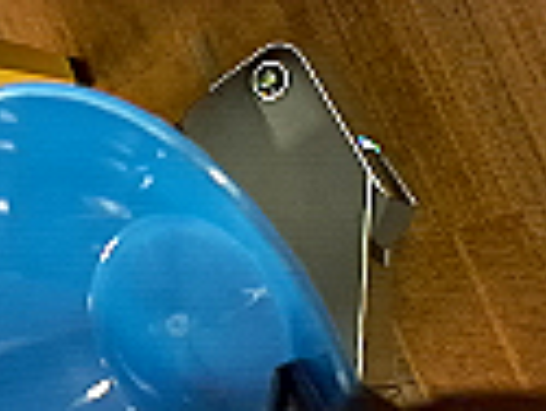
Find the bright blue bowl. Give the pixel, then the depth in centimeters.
45,273, 17.7 centimetres
